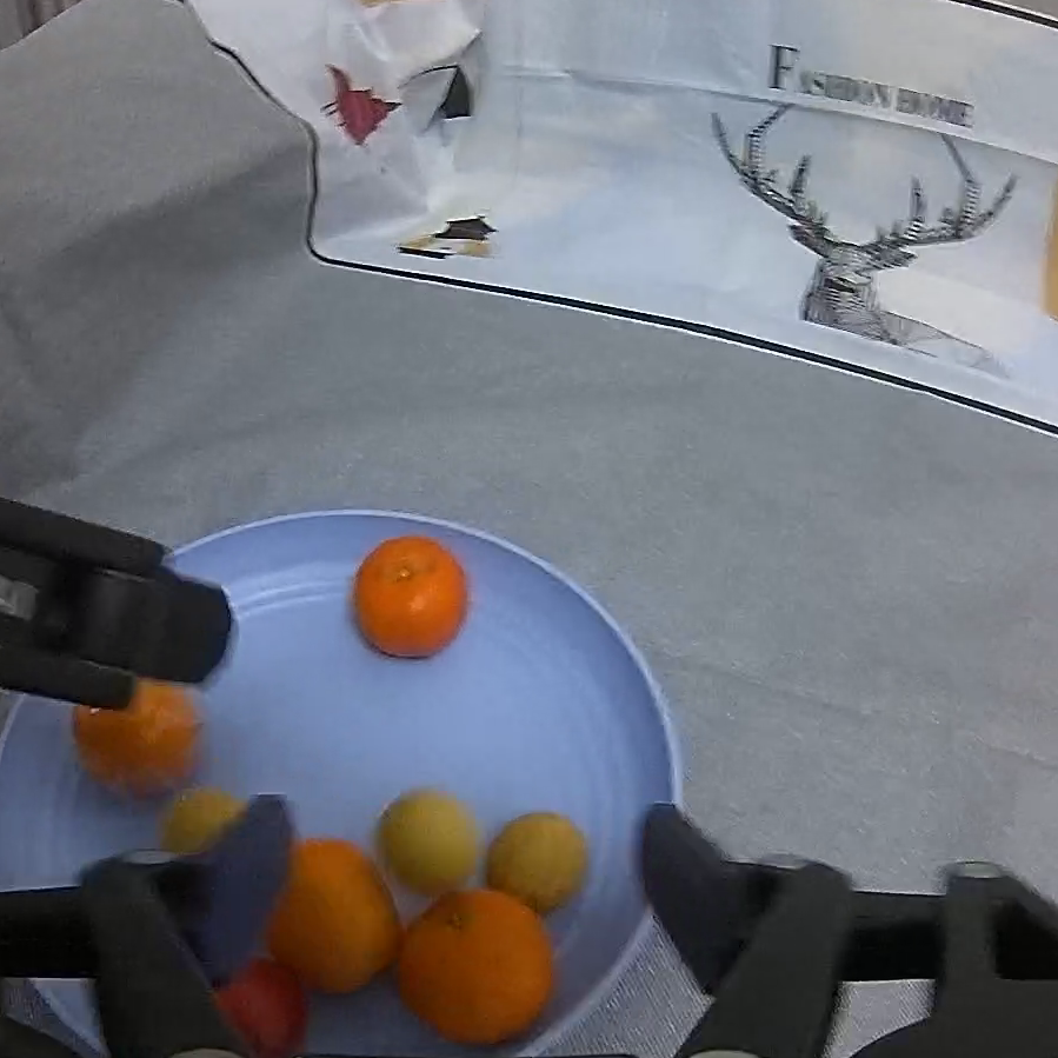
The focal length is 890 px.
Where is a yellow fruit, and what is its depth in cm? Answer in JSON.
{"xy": [537, 859], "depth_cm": 21.8}
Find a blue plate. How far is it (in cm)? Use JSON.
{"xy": [544, 711], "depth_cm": 26.6}
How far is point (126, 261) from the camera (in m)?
0.34
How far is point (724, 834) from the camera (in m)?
0.25
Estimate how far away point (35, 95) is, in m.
0.31
